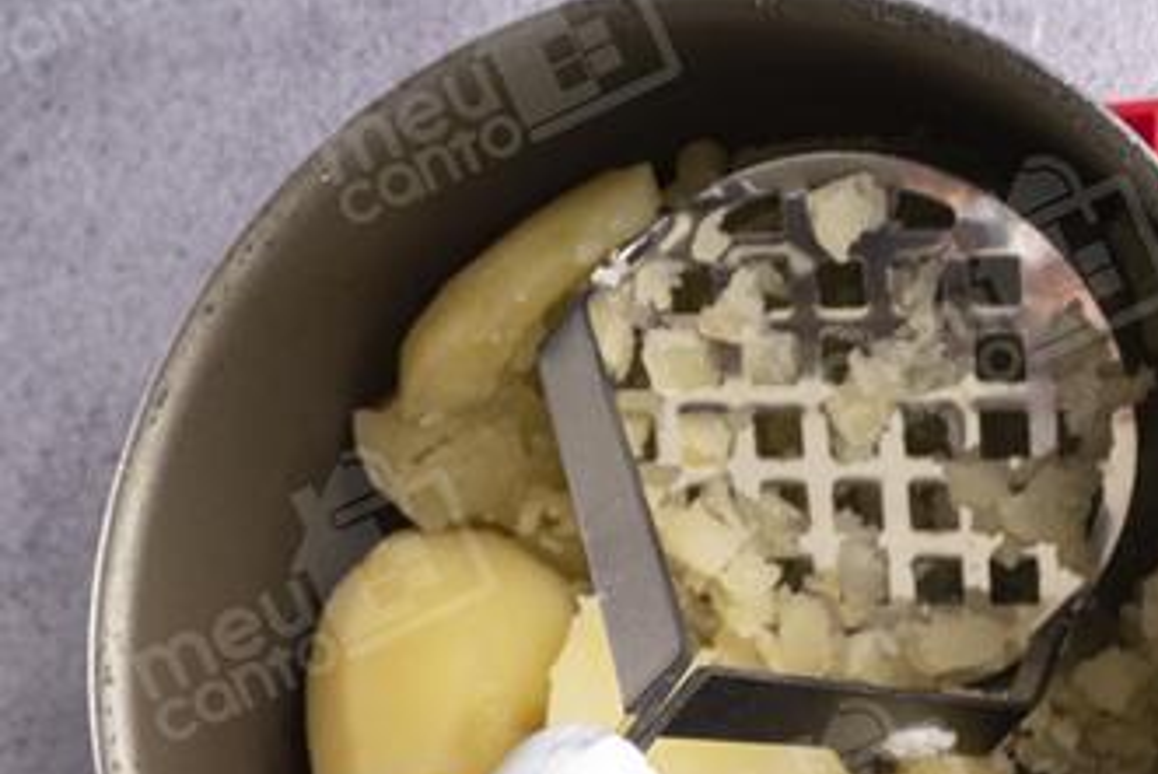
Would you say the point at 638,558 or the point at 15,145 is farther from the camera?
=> point at 15,145
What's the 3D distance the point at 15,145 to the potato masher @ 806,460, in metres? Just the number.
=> 0.178
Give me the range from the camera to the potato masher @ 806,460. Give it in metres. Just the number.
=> 0.595
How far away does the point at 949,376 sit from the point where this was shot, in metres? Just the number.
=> 0.592
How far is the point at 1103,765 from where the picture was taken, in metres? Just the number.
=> 0.600
